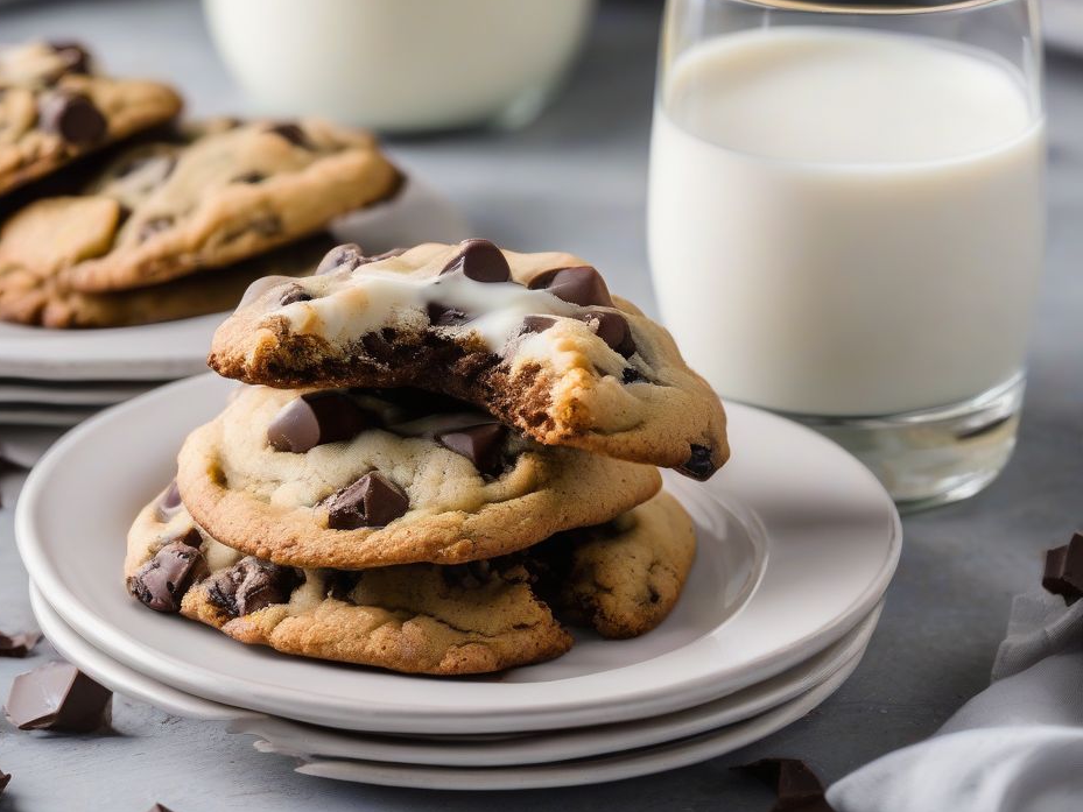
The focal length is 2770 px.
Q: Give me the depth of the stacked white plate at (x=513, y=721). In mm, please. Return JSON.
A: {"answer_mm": 416}
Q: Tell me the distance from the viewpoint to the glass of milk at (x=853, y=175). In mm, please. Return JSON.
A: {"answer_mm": 504}
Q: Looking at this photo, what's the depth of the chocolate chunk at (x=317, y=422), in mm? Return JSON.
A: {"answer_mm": 448}
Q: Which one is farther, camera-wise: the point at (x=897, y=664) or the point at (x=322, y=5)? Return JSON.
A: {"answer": "point at (x=322, y=5)"}
